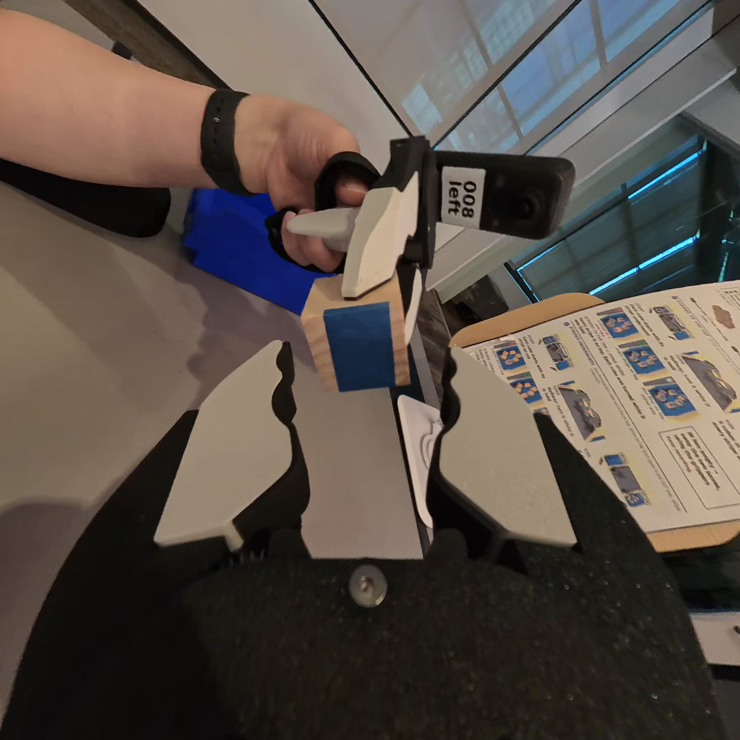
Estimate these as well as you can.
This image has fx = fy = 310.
Q: Where along the depth axis is the surface at 176,477, counting from the camera?
A: 69 mm
Q: How far from the camera would you say the surface at 410,518 is?
A: 449 mm
Q: Depth of the board at 620,400 from the viewer?
A: 391 mm
Q: Between the board at 620,400 and the surface at 484,29, what's the distance?
A: 3021 mm
